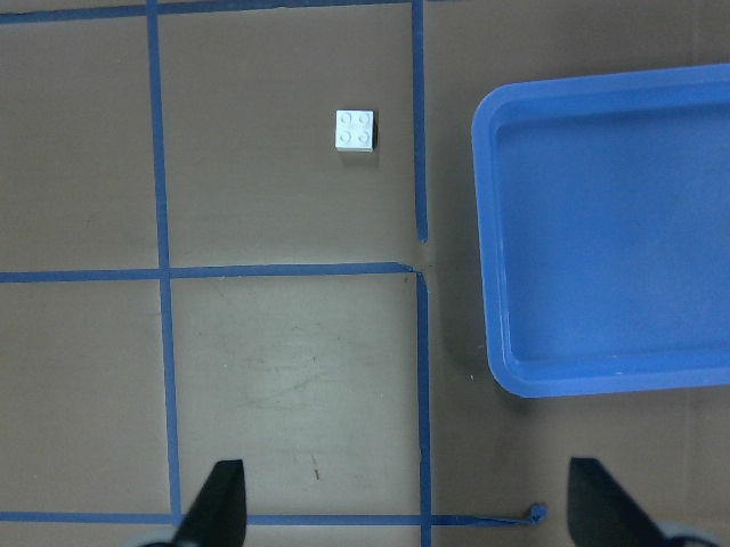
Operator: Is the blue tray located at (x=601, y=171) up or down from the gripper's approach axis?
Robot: up
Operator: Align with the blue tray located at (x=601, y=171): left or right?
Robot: right
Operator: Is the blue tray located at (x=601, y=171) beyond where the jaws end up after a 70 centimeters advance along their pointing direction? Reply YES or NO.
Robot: NO
